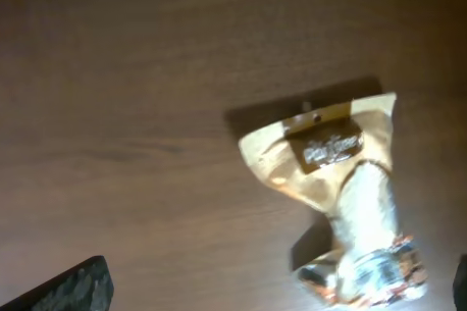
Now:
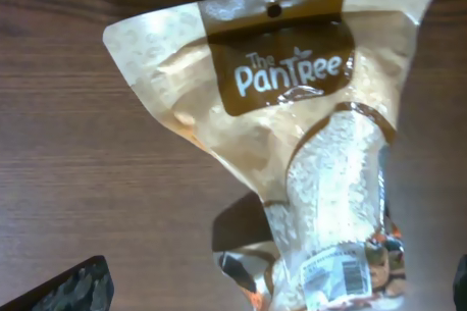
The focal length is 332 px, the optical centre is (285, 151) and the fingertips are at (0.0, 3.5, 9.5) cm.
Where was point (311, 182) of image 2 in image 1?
[351, 208]
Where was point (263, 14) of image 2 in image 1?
[312, 122]
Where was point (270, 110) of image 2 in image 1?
[323, 169]
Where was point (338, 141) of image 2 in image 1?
[362, 181]
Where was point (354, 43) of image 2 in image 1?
[360, 129]
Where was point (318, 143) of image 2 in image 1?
[351, 184]
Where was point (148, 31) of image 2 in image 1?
[257, 138]
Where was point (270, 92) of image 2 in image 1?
[322, 159]
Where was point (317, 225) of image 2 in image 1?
[359, 235]
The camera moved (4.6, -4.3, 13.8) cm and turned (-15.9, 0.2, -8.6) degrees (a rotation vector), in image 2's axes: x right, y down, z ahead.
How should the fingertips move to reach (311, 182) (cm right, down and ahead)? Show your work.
Same point in image 1: (351, 208)
Lens distortion: small
With the camera's turn undone = (351, 208) rotated by (15.9, -0.2, 8.6) degrees = (347, 125)
Disparity in y = 125 − 182 = -57 px
Pixels from centre = 125 − 151 = -26 px
Depth = (focal length × move down − pixels from centre × move ahead) ÷ disparity = (332 × (-4.3) − (-26) × 13.8) ÷ (-57) = (-1427.6 − (-358.8)) ÷ (-57) = -1068.8 ÷ (-57) = 18.8 cm
Right of the camera = (x − centre x) × depth ÷ focal length = (311 − 285) × 18.8 ÷ 332 = 1.5 cm
Down from the camera = (y − centre y) × depth ÷ focal length = (182 − 151) × 18.8 ÷ 332 = 1.8 cm
From the fingertips = (right, down, depth) − fingertips = (1.5, 1.8, 18.8) − (0.0, 3.5, 9.5) = (1.5, -1.7, 9.3) cm
Is that point where the fingertips would close? no
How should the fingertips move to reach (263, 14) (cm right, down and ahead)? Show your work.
Same point in image 1: (312, 122)
Lens distortion: small
With the camera's turn undone = (312, 122) rotated by (15.9, -0.2, 8.6) degrees = (324, 29)
Disparity in x = 324 − 263 = 61 px
Pixels from centre = 324 − 285 = 39 px
Depth = (focal length × move right − pixels from centre × move ahead) ÷ disparity = (332 × 4.6 − 39 × 13.8) ÷ 61 = (1527.2 − 538.2) ÷ 61 = 989 ÷ 61 = 16.2 cm
Right of the camera = (x − centre x) × depth ÷ focal length = (263 − 285) × 16.2 ÷ 332 = -1.1 cm
Down from the camera = (y − centre y) × depth ÷ focal length = (14 − 151) × 16.2 ÷ 332 = -6.7 cm
From the fingertips = (right, down, depth) − fingertips = (-1.1, -6.7, 16.2) − (0.0, 3.5, 9.5) = (-1.1, -10.2, 6.7) cm
Is that point where the fingertips would close? no
